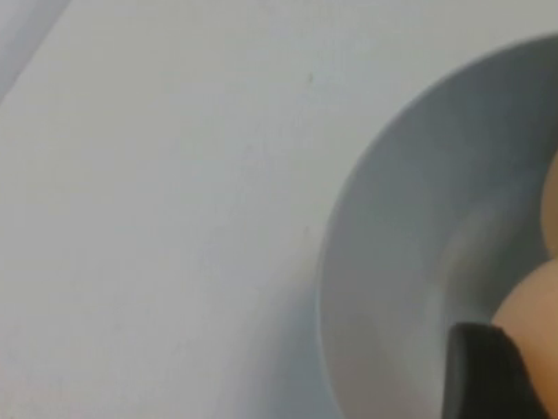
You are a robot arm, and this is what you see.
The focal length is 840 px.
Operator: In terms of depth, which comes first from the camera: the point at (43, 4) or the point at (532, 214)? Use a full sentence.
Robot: The nearer to the camera, of the point at (43, 4) and the point at (532, 214), is the point at (532, 214).
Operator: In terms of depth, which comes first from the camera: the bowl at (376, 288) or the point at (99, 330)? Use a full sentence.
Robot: The nearer to the camera, of the bowl at (376, 288) and the point at (99, 330), is the bowl at (376, 288).
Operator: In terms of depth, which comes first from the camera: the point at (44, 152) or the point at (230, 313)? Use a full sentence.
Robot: The nearer to the camera, of the point at (44, 152) and the point at (230, 313), is the point at (230, 313).
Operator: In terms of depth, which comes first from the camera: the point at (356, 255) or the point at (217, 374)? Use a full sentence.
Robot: The nearer to the camera, of the point at (356, 255) and the point at (217, 374), is the point at (356, 255).
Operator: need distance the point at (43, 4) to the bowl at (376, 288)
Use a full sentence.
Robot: Taking depth into account, the point at (43, 4) and the bowl at (376, 288) are 280 millimetres apart.
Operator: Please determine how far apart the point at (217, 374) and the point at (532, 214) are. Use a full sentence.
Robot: The vector from the point at (217, 374) to the point at (532, 214) has a length of 133 millimetres.
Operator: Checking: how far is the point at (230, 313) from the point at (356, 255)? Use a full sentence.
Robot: Between the point at (230, 313) and the point at (356, 255), the distance is 93 millimetres.
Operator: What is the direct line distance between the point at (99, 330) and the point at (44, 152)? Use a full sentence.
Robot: The 3D distance between the point at (99, 330) and the point at (44, 152) comes to 111 millimetres.
